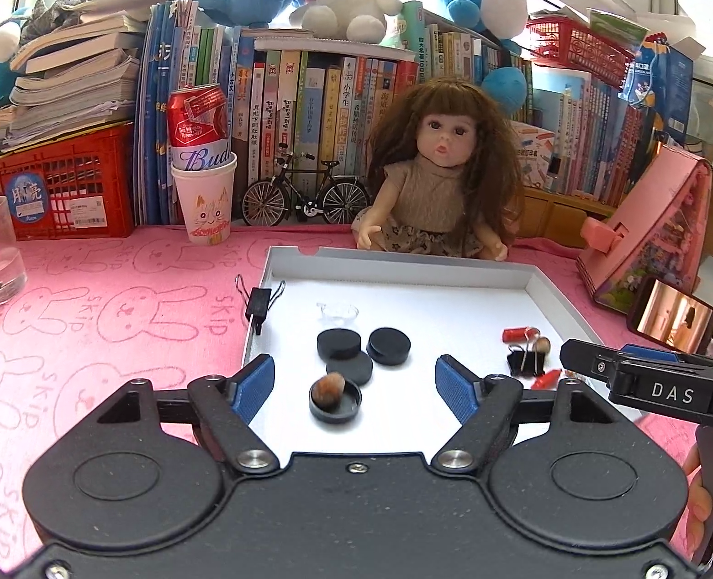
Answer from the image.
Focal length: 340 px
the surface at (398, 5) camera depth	36 centimeters
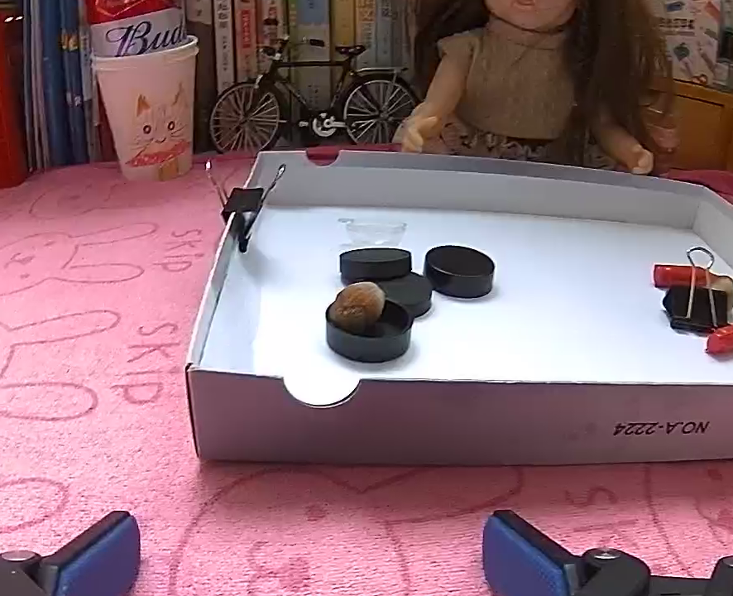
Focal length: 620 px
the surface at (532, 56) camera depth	41 centimeters
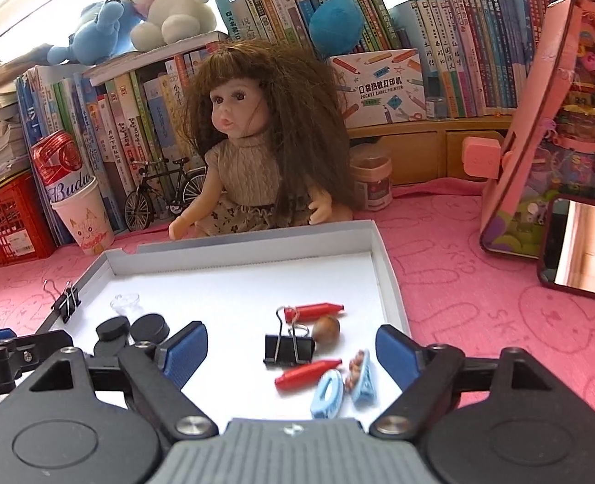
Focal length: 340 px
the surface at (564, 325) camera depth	20 centimeters
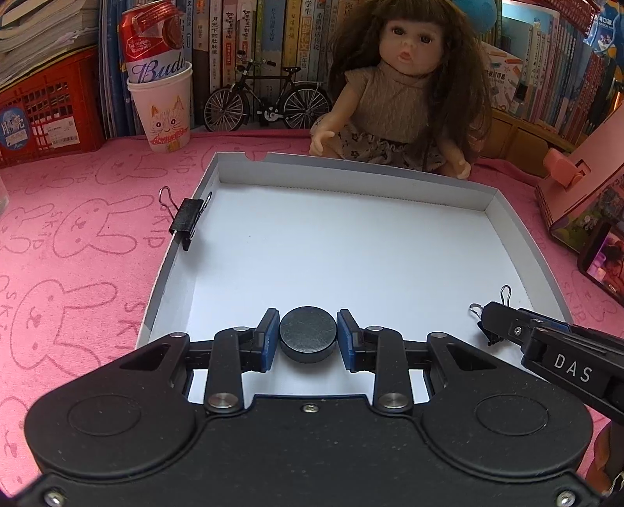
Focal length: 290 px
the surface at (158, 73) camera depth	23 centimeters
